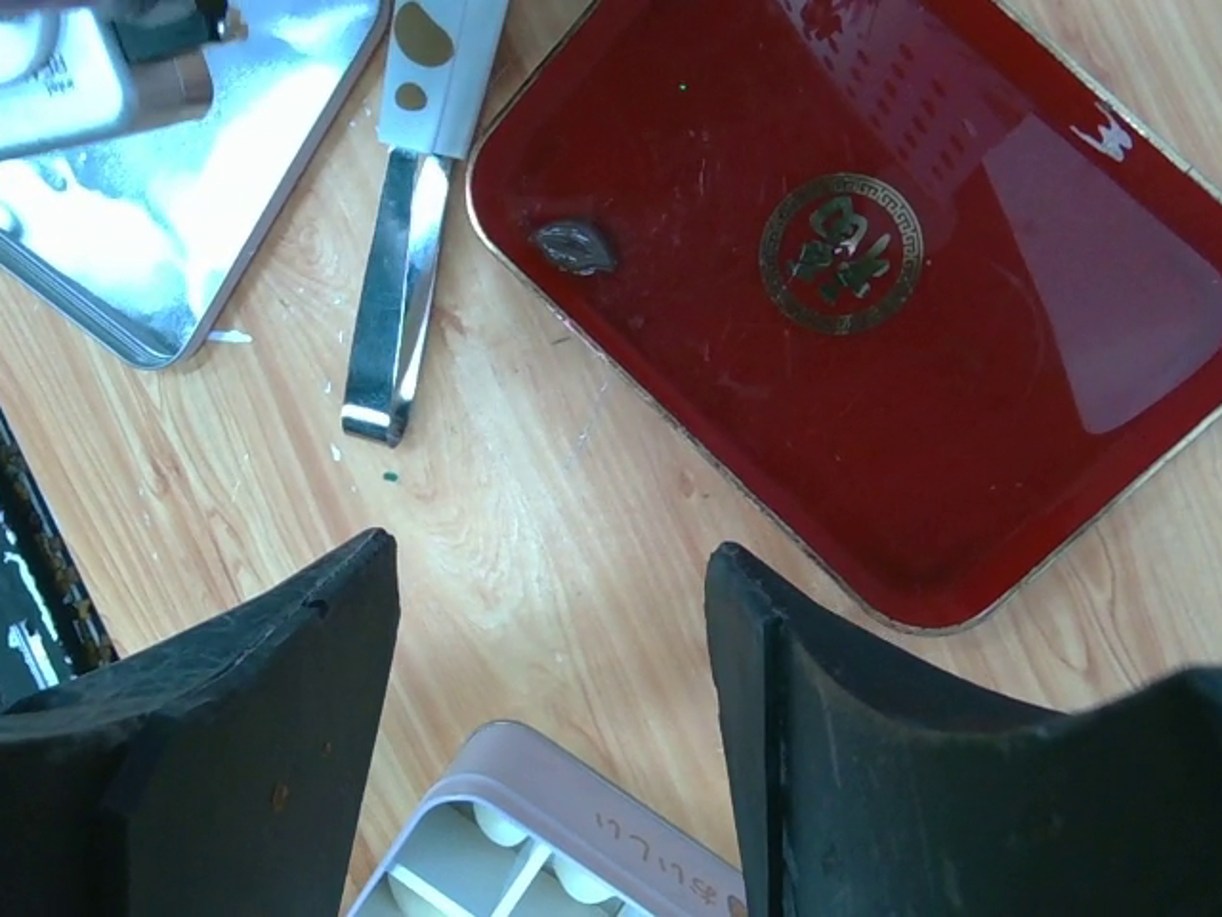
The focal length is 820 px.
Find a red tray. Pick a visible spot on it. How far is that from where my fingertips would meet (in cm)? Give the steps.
Where the fingertips would meet: at (549, 553), depth: about 14.9 cm
Red tray: at (927, 287), depth: about 28.3 cm
Ahead = object depth - fingertip depth = 28.3 - 14.9 = 13.4 cm
Right of the fingertips: about 12.6 cm
Down from the fingertips: about -7.6 cm
Distance = sqrt(ahead^2 + right^2 + down^2) = sqrt(13.4^2 + 12.6^2 + (-7.6)^2) = 19.9 cm
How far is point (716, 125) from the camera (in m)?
0.29
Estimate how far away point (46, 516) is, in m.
0.37
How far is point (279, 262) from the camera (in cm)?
32.8
